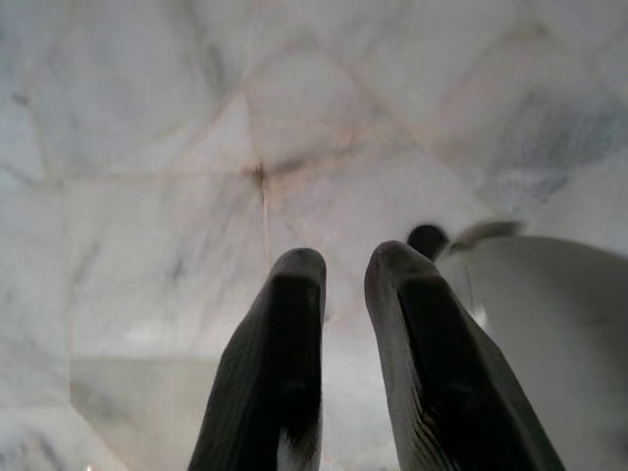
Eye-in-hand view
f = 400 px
Query: Along the camera's optical axis, how much farther is pixel x=43, y=358 than pixel x=367, y=194? (in centimeters)
Result: 12 centimeters
Query: Who's farther from the camera here, pixel x=377, y=316 or pixel x=497, y=170?
Result: pixel x=497, y=170
Query: Say the depth of pixel x=189, y=377. (in centimeters)
Result: 72 centimeters
Query: how far between pixel x=497, y=170 and pixel x=189, y=377
(in centimeters)
Result: 65 centimeters
